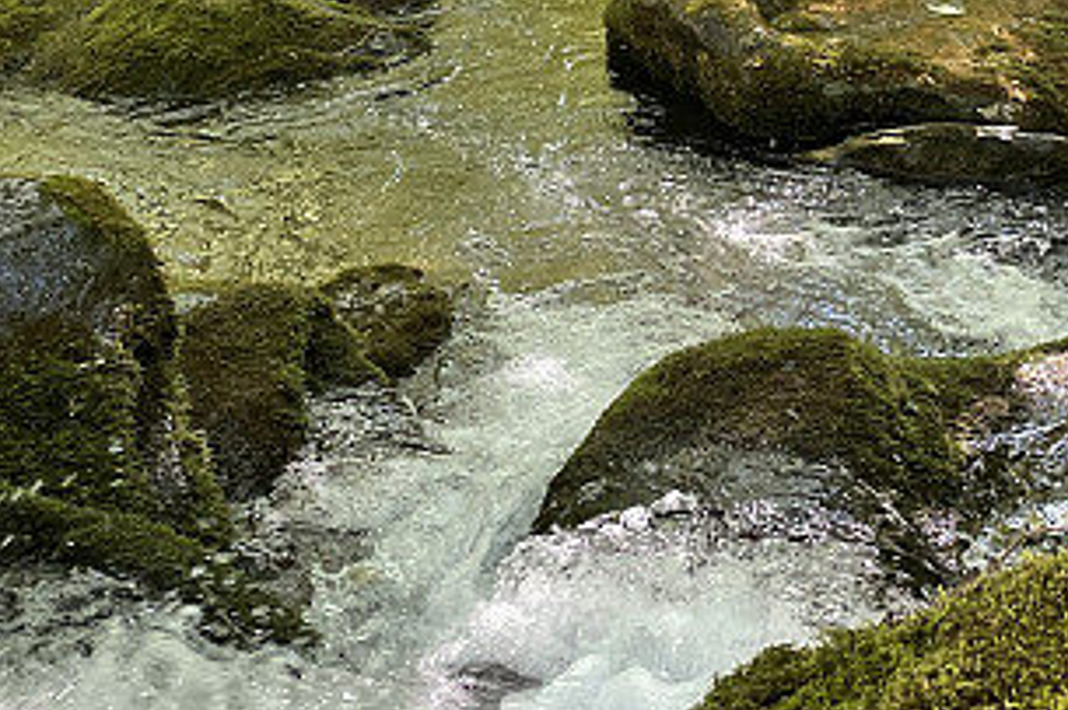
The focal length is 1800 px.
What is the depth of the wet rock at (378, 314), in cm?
457.4
